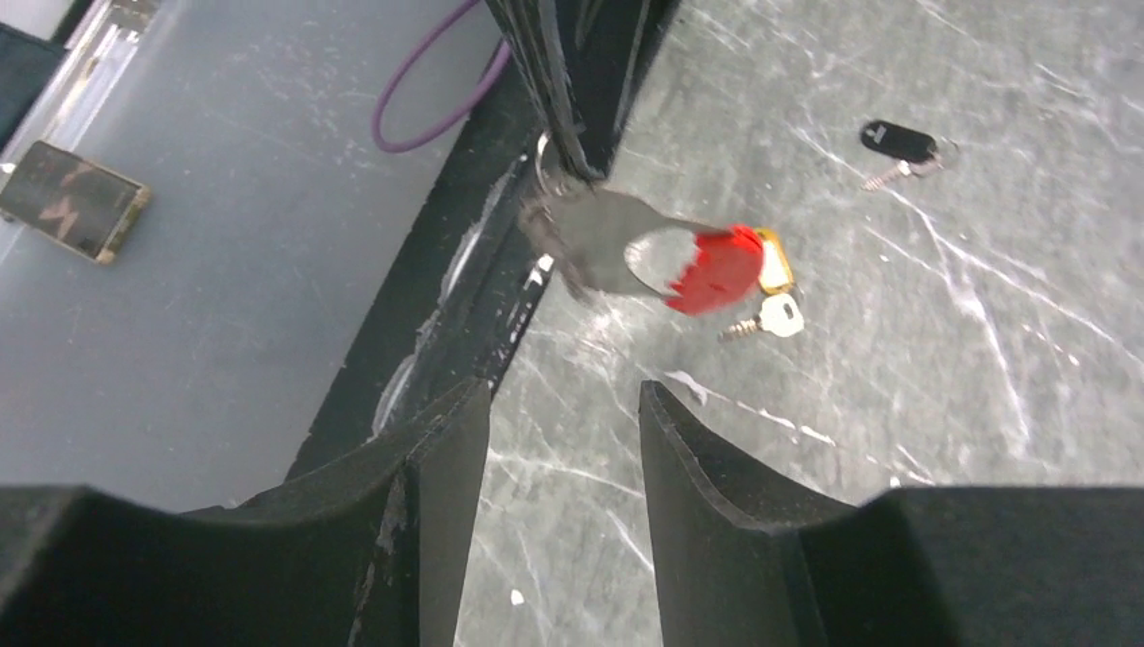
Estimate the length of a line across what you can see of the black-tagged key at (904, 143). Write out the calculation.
Real span ~ 4.9 cm
Edges: (861, 130), (934, 153)
Span in pixels = sqrt((934 - 861)**2 + (153 - 130)**2) = 77 px
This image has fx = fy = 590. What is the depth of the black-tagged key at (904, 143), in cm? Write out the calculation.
Depth = focal length * real span / span in pixels = 590 * 4.9 / 77 = 37.5 cm
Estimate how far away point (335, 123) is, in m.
0.499
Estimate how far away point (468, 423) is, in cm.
12.4
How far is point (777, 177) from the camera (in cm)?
41.0
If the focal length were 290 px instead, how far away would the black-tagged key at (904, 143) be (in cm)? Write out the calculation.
Depth = focal length * real span / span in pixels = 290 * 4.9 / 77 = 18.5 cm
